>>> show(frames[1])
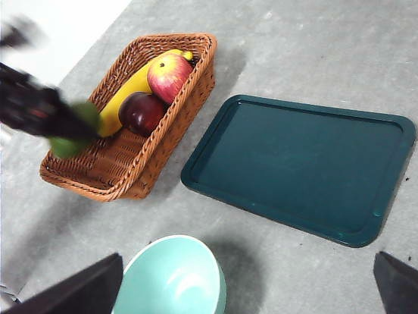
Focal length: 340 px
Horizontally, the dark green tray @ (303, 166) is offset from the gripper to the right.
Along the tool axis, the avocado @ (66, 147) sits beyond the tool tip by 32.2 centimetres.
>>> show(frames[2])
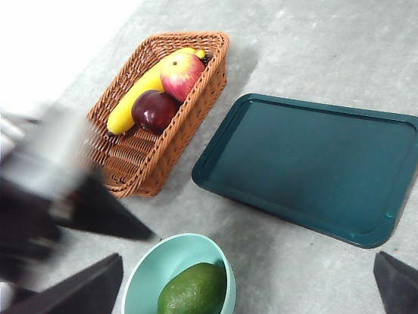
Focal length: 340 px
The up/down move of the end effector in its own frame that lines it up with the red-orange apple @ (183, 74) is 3.6 centimetres up.
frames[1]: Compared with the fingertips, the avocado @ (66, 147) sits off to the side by 23.2 centimetres to the left.
